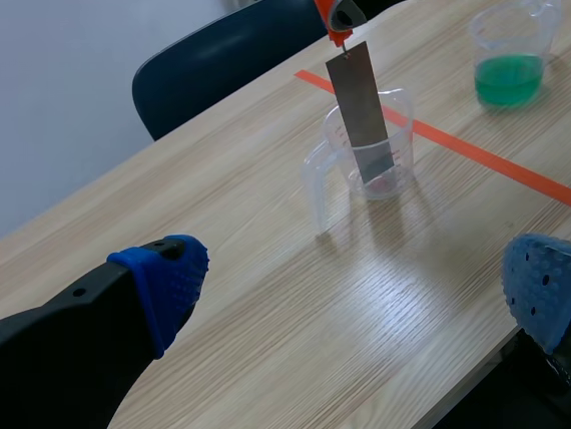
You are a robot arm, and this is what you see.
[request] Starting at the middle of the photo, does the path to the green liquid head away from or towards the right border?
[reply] towards
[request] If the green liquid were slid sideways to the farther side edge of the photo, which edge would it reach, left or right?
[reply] left
